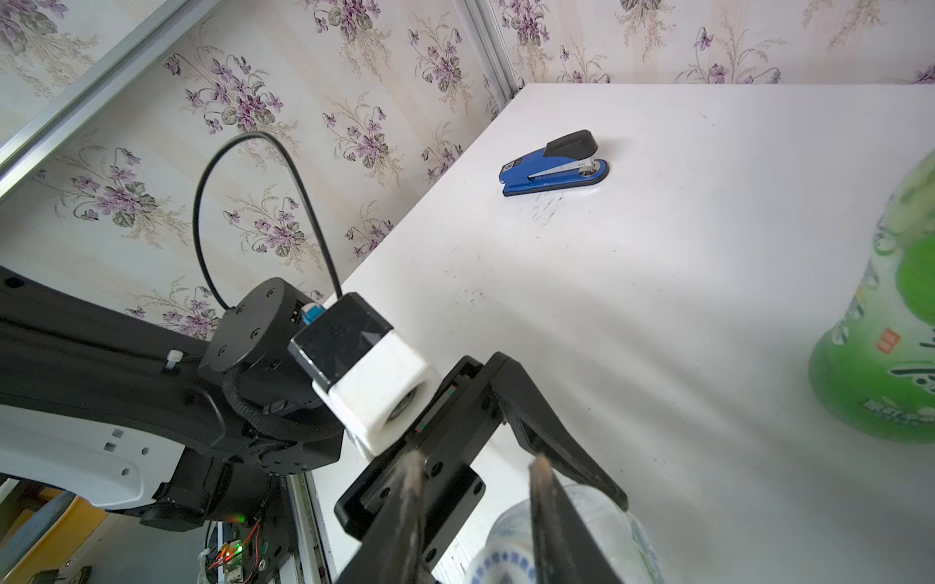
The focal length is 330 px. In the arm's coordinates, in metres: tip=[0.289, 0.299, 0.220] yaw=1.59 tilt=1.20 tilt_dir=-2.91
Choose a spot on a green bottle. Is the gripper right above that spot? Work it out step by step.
Green bottle: pixel (852, 386)
Going straight down, the gripper lands at: (612, 539)
Gap right in the image ~ 0.157 m
Gap up in the image ~ 0.061 m
Image right, in the arm's axes = (cos(yaw), sin(yaw)) = (cos(1.59), sin(1.59)) = (-0.019, 1.000)
Image up, in the arm's axes = (-sin(yaw), cos(yaw)) = (-1.000, -0.019)
Move = gap right * image right + gap up * image up = 0.157 * (-0.019, 1.000) + 0.061 * (-1.000, -0.019) = (-0.064, 0.156) m
Target = tip + move = (0.289, 0.299) + (-0.064, 0.156) = (0.225, 0.455) m
Distance to move = sqrt((-0.064)**2 + 0.156**2) = 0.169 m
Lined up (within 0.02 m)? 0.169 >= 0.02, so no
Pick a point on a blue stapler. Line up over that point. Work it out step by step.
Blue stapler: pixel (563, 165)
Going straight down, the gripper lands at: (612, 539)
Gap right in the image ~ 0.039 m, after correcting for the viewing angle (in raw pixels, the point is left of the landing spot)
Gap up in the image ~ 0.382 m
Image right, in the arm's axes = (cos(yaw), sin(yaw)) = (cos(1.59), sin(1.59)) = (-0.019, 1.000)
Image up, in the arm's axes = (-sin(yaw), cos(yaw)) = (-1.000, -0.019)
Move = gap right * image right + gap up * image up = 0.039 * (-0.019, 1.000) + 0.382 * (-1.000, -0.019) = (-0.383, 0.032) m
Target = tip + move = (0.289, 0.299) + (-0.383, 0.032) = (-0.094, 0.331) m
Distance to move = sqrt((-0.383)**2 + 0.032**2) = 0.384 m
Already lined up (within 0.02 m)? 0.384 >= 0.02, so no
